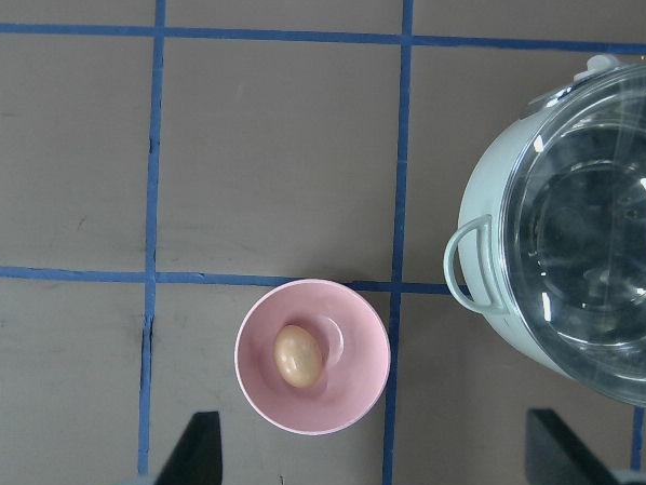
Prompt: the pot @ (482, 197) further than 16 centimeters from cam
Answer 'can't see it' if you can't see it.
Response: Yes

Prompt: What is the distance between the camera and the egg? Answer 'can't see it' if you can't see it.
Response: The egg sits about 46.6 centimeters away.

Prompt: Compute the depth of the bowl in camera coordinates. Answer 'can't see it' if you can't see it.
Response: I'd estimate 43.6 centimeters.

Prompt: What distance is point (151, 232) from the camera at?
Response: 49.1 centimeters.

